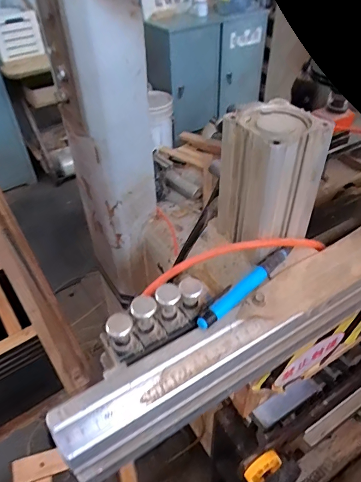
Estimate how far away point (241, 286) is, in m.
0.320
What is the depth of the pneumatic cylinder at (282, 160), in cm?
33.2
